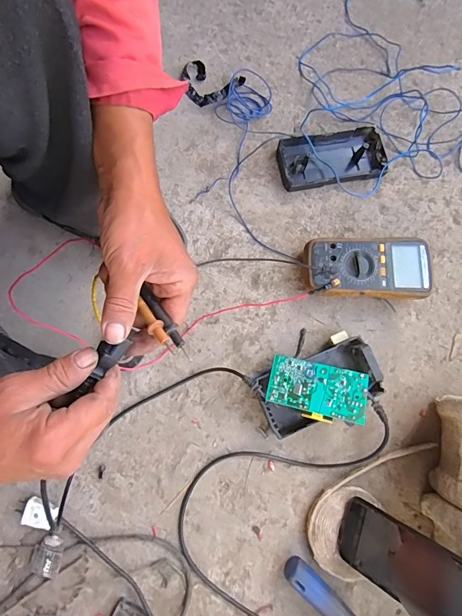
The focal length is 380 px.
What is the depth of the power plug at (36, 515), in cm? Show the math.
Edge pixels: (24, 503), (54, 520)
True span ~ 4.7 cm
Span in the image = sqrt((54 - 24)**2 + (520 - 503)**2) = 34 px
Distance = focal length * true span / span in the image = 380 * 4.7 / 34 = 52.5 cm
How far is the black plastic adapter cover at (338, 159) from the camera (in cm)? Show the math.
Edge pixels: (278, 167), (385, 149)
True span ~ 17.7 cm
Span in the image = sqrt((385 - 278)**2 + (167 - 149)**2) = 109 px
Distance = focal length * true span / span in the image = 380 * 17.7 / 109 = 61.7 cm
